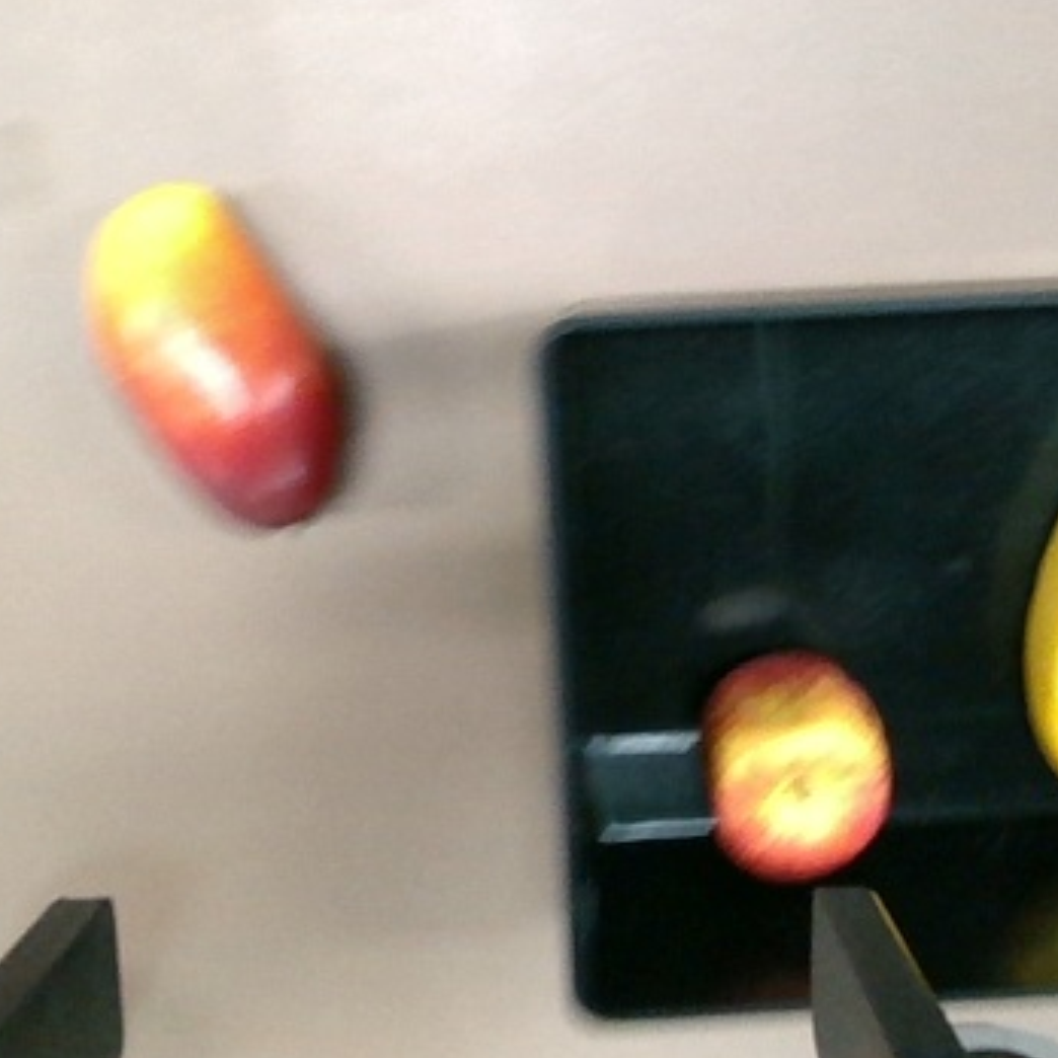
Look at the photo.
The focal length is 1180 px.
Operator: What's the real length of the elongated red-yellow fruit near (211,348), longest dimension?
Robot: 5 in
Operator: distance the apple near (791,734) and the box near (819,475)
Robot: 4 in
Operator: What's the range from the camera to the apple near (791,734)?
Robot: 17 in
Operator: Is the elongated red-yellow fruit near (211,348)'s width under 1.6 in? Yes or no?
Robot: no
